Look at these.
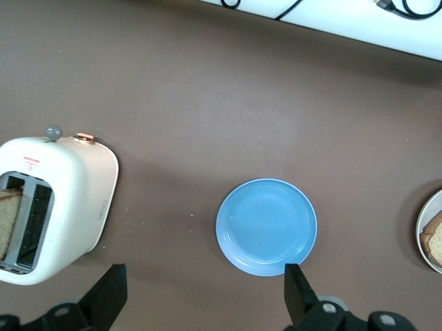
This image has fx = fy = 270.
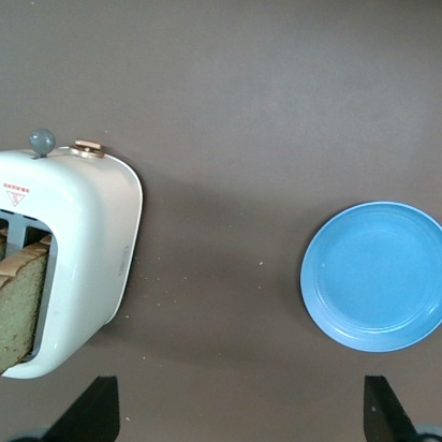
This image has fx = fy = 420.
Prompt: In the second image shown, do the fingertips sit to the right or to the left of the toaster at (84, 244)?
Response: right

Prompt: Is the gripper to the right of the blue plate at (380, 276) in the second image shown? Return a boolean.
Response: False

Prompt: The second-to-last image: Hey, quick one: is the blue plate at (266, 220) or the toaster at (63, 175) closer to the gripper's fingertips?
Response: toaster

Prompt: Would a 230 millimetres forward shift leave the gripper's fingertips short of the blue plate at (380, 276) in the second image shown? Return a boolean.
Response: True

